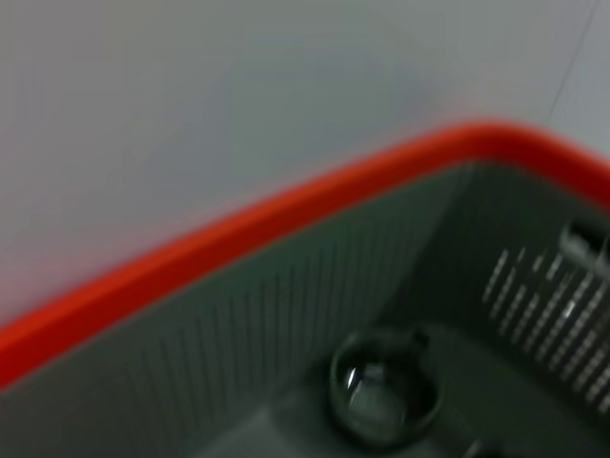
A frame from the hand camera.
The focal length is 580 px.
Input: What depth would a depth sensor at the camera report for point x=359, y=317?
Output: 41.2 centimeters
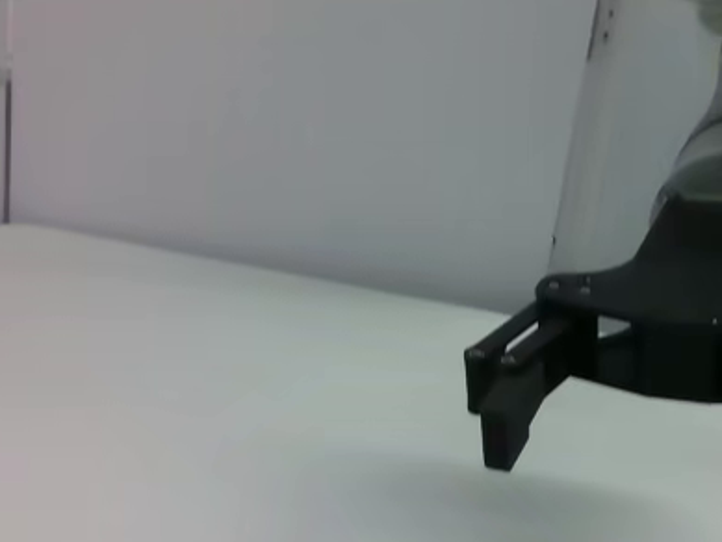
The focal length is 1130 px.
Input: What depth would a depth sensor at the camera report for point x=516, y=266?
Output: 80.1 centimeters
